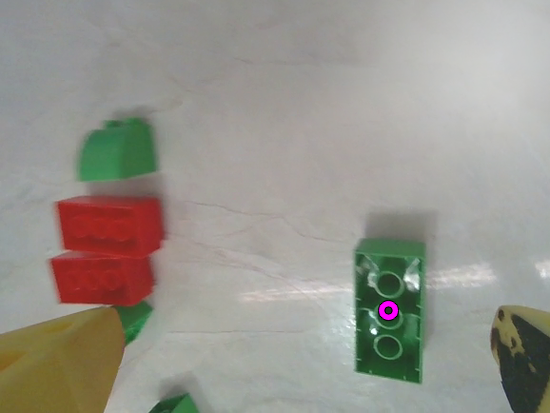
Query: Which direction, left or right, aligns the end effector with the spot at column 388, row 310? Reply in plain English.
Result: Right!
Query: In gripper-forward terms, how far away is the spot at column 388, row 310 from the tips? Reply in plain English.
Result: That'd be 6.6 cm.
